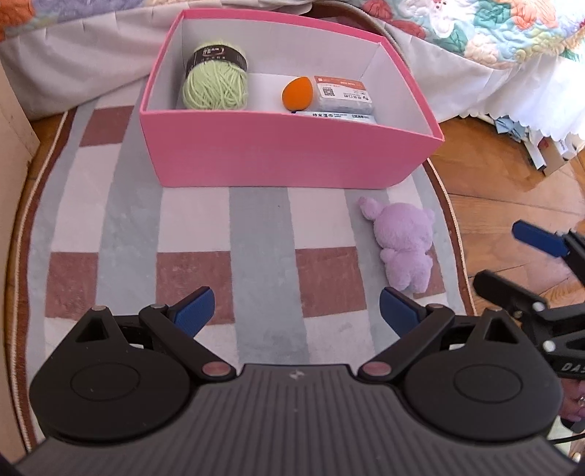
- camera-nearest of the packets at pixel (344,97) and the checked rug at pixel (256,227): checked rug
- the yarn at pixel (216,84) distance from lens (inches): 9.8
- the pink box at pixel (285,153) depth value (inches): 9.4
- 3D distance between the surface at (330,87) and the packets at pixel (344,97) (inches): 0.9
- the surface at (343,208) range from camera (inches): 12.1
